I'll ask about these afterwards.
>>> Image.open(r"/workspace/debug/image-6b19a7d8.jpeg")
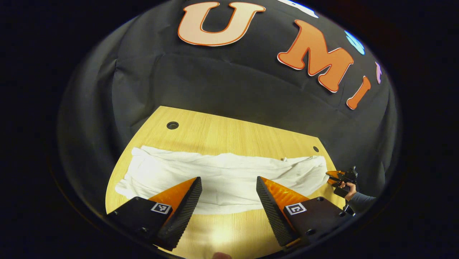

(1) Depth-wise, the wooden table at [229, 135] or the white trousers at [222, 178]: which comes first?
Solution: white trousers
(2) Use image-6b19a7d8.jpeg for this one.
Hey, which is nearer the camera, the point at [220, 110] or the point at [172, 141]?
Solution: point at [172, 141]
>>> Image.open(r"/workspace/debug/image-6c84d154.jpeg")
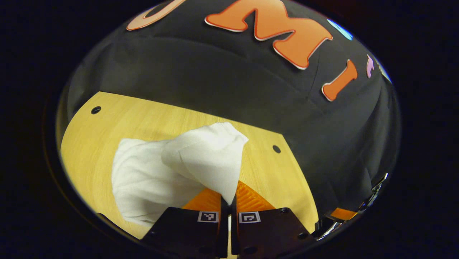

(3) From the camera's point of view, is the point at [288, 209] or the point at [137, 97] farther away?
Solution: point at [137, 97]
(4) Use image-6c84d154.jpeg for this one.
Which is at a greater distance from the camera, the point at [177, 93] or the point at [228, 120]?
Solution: point at [228, 120]
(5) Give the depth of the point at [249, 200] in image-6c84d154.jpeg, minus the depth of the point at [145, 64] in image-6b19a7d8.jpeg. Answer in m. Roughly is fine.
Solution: -0.24
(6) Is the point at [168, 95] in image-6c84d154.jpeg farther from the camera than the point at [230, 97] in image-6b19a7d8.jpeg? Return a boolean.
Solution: false
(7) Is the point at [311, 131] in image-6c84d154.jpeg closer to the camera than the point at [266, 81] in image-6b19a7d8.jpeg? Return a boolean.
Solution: false
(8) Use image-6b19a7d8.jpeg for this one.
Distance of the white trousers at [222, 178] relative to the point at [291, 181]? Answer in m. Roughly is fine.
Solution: 0.28
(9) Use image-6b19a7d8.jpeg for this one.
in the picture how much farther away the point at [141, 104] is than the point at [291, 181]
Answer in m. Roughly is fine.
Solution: 0.06
